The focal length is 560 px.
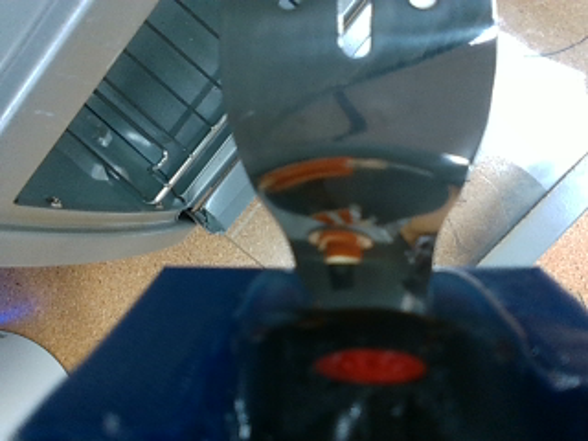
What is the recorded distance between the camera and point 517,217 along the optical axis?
1.290ft

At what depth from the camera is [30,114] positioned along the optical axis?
0.18 m

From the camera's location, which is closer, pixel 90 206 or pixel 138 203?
pixel 90 206

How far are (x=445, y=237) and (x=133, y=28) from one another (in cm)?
27.8

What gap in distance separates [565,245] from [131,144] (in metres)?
0.29

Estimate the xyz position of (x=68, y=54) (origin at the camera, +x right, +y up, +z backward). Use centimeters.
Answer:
(-7.4, 5.2, -17.8)

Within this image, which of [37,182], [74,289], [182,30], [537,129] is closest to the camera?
[37,182]

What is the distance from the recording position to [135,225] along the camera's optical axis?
28.4 cm

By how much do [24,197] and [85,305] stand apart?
0.839 ft

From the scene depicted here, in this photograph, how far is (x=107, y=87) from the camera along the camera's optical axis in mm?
294

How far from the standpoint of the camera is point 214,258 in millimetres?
431

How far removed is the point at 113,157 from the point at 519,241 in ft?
0.90

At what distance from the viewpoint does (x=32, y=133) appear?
0.624 ft

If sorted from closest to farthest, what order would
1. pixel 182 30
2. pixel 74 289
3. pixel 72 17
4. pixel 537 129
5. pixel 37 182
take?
pixel 72 17
pixel 37 182
pixel 182 30
pixel 537 129
pixel 74 289

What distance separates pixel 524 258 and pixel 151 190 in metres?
0.26

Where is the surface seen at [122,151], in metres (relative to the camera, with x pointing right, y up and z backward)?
(-0.096, 0.036, -0.297)

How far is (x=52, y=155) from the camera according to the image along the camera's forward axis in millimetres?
266

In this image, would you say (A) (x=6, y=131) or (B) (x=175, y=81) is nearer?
(A) (x=6, y=131)

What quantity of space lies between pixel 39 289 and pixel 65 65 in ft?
1.07

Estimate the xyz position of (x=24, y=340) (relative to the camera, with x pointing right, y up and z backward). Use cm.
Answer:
(-22.6, -9.9, -45.9)

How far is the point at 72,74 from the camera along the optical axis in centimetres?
18.4

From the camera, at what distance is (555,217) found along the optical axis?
1.277 feet
